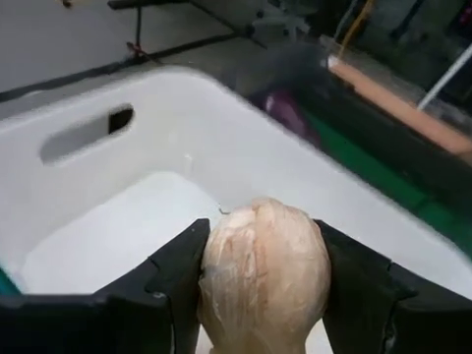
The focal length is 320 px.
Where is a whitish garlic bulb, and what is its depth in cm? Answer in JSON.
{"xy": [266, 268], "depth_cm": 7.9}
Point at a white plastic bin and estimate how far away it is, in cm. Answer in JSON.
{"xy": [70, 216], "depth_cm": 18.8}
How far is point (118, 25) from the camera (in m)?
2.038
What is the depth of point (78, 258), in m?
0.180
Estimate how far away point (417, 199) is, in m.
0.283
